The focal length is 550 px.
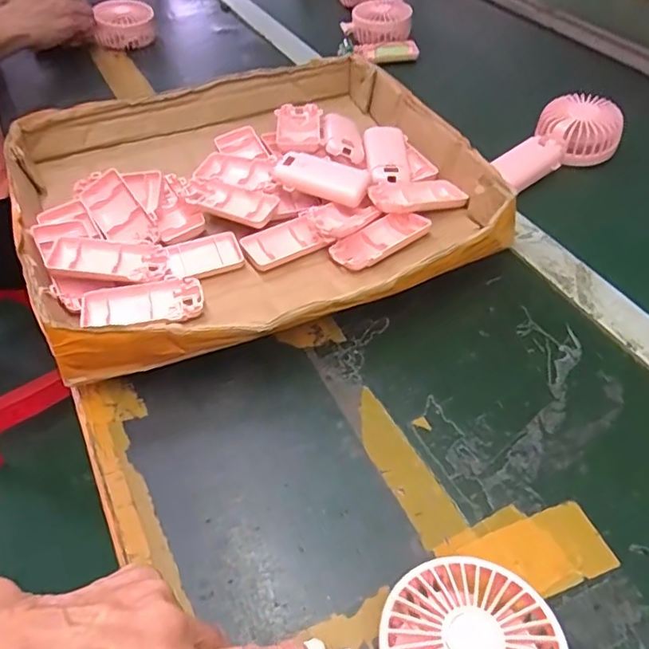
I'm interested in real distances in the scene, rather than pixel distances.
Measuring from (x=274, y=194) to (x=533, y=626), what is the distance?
41.4cm

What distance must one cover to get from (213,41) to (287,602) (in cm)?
78.7

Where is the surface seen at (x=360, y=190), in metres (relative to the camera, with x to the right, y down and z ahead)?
(0.035, -0.128, 0.526)

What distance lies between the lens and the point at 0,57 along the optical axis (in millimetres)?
686

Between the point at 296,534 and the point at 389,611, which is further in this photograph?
the point at 296,534

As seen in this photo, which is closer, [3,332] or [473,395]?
[473,395]

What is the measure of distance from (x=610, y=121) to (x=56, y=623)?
25.02 inches

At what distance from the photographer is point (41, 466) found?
1132 mm

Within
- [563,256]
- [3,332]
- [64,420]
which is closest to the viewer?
[563,256]

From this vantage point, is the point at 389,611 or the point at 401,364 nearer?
the point at 389,611

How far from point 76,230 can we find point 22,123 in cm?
14.7

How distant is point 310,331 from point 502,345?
15.7cm

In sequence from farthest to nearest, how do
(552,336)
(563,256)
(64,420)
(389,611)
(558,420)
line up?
1. (64,420)
2. (563,256)
3. (552,336)
4. (558,420)
5. (389,611)

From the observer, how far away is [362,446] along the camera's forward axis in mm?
390

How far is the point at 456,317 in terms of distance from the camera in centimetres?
46.9

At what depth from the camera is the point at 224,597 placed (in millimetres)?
325

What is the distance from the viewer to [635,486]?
1.205ft

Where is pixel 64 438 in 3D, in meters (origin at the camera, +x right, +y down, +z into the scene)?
(-0.524, 0.230, 1.113)

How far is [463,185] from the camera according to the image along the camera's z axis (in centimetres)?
53.4

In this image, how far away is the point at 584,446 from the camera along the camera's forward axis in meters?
0.39

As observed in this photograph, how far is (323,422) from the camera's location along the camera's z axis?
40.3cm

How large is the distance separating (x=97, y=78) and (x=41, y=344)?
82.9 cm

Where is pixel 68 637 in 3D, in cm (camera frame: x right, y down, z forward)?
(-10.2, 12.4, 21.9)
